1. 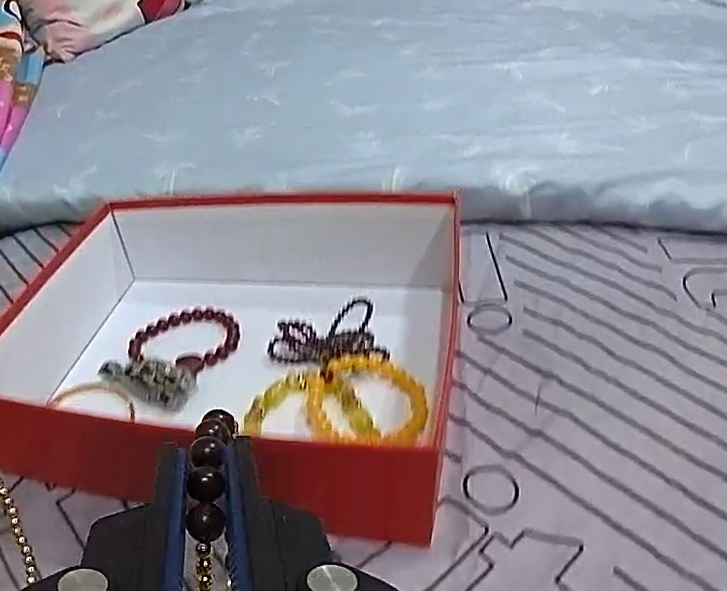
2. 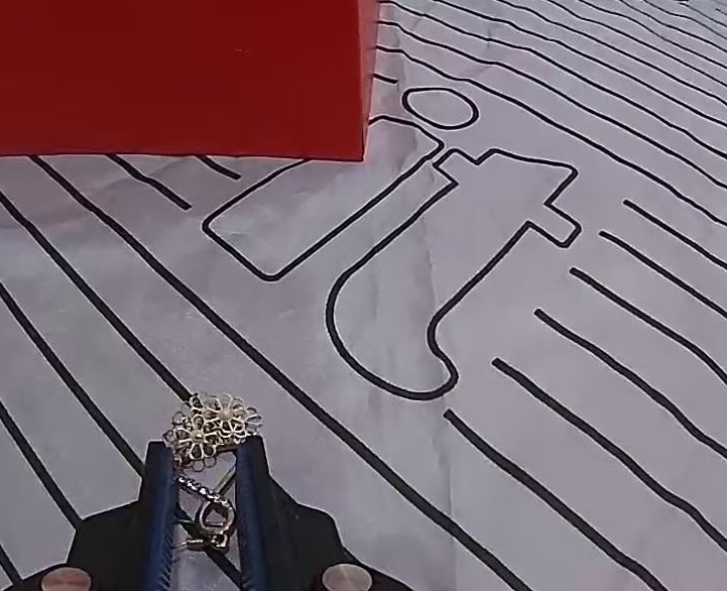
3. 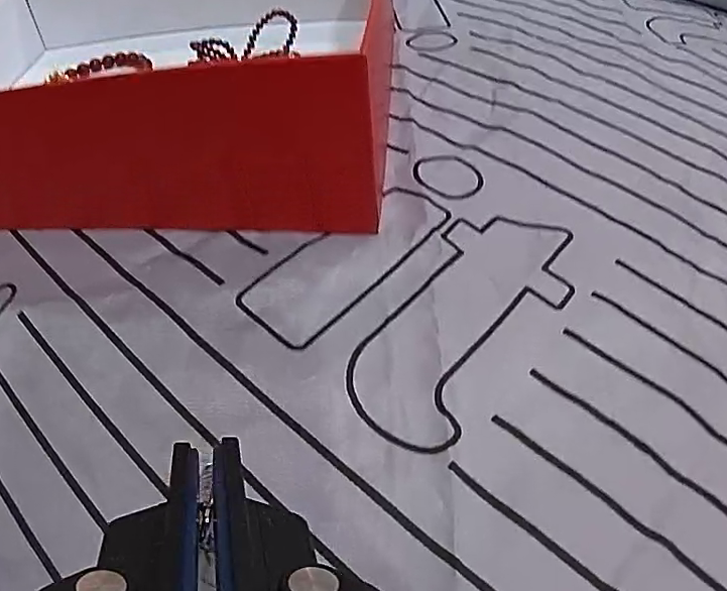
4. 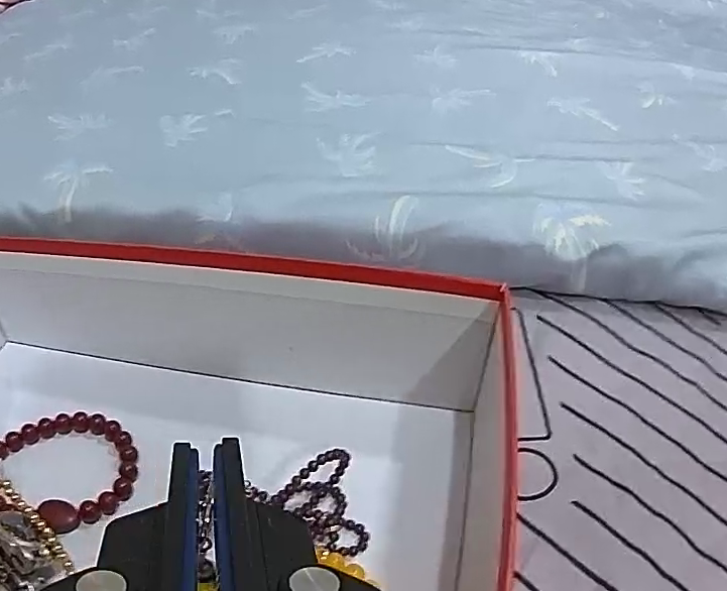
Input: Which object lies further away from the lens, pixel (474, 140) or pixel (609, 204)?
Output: pixel (474, 140)
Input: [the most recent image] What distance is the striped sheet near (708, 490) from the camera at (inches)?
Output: ~8.6 inches
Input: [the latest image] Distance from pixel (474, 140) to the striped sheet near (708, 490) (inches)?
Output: ~9.0 inches
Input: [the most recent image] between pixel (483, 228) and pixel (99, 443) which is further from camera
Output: pixel (483, 228)
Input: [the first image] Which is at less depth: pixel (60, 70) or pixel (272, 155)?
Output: pixel (272, 155)
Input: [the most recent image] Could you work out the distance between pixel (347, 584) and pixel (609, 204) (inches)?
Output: ~11.0 inches
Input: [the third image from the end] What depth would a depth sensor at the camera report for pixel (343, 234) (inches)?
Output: ~6.6 inches
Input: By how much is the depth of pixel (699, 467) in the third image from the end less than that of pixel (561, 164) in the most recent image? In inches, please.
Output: 8.5 inches
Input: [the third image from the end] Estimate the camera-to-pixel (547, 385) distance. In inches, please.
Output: ~5.5 inches
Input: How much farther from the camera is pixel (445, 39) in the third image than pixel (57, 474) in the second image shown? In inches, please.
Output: 7.3 inches
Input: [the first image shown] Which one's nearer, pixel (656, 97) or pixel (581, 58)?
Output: pixel (656, 97)
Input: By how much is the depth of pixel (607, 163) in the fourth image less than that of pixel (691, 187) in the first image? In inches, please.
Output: 2.6 inches
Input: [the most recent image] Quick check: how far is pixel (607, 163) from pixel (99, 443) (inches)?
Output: ~12.2 inches
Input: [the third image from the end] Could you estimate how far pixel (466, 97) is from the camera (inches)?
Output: ~8.3 inches
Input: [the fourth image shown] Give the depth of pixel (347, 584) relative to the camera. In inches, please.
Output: ~3.1 inches
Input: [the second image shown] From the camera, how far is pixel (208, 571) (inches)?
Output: ~4.4 inches
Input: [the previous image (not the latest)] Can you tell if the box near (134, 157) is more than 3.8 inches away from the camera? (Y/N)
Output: Y
